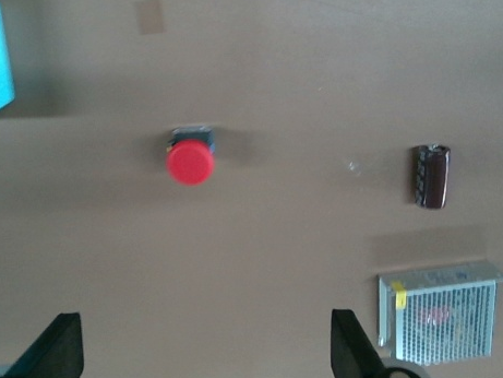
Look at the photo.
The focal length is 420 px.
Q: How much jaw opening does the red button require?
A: 3.7cm
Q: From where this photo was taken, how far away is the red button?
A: 35.1cm
